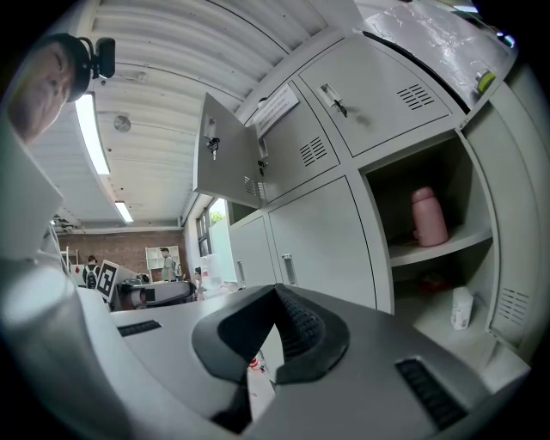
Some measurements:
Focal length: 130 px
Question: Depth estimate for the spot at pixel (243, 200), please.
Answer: 39 cm.

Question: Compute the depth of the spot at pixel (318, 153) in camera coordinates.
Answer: 31 cm.

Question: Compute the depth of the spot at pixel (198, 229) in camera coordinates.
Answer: 367 cm.

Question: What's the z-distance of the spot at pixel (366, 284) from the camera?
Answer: 23 cm.

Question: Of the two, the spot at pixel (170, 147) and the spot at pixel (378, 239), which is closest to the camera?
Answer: The spot at pixel (378, 239).

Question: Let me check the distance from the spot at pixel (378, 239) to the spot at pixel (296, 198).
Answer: 22 cm.

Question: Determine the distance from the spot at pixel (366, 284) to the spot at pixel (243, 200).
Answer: 39 cm.

